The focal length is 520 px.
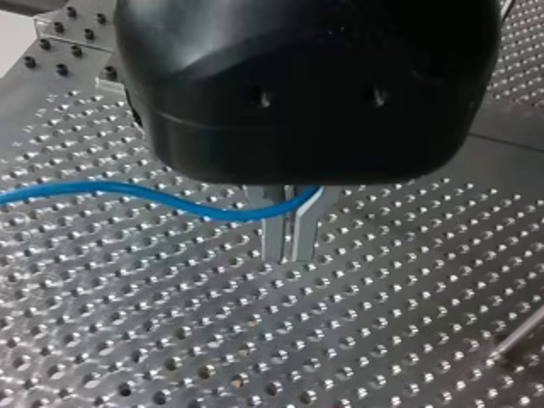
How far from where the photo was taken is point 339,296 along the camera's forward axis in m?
0.35

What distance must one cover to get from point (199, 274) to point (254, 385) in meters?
0.08

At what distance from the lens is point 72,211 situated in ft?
1.16

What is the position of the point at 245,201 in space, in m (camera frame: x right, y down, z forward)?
(-0.020, -0.002, 0.387)

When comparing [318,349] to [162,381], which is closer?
[162,381]

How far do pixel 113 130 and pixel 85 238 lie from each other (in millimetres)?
110

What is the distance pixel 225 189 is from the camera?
0.39 meters

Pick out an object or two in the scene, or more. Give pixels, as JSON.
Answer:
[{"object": "blue cable", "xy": [94, 189]}]

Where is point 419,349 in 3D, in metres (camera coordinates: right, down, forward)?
(0.093, 0.093, 0.332)

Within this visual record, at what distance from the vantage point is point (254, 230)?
372 millimetres

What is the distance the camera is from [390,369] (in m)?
0.32

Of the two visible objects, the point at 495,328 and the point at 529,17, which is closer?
the point at 495,328

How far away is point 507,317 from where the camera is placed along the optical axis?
0.36 metres

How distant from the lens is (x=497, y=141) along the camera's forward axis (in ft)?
1.59

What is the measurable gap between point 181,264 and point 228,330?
5.7 cm

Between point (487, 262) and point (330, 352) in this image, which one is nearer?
point (330, 352)

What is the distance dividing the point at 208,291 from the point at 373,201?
15.6 centimetres

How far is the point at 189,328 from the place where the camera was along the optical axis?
312 mm
